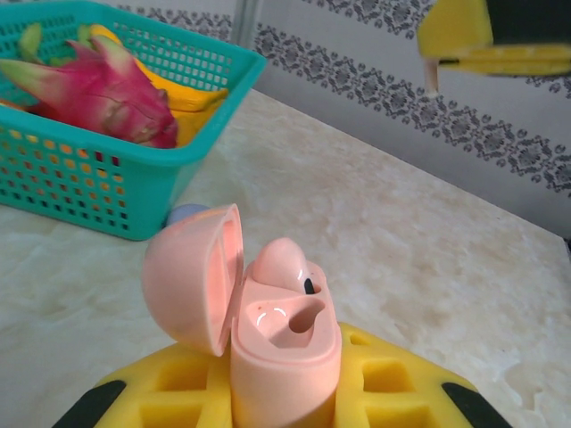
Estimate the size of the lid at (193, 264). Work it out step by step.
True size ≈ 2.7 cm
Edges: (176, 339), (206, 210)
Size in pixels = √((206 - 176)² + (339 - 210)²) = 132 px
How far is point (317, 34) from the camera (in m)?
0.678
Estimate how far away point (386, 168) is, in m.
0.560
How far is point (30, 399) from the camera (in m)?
0.181
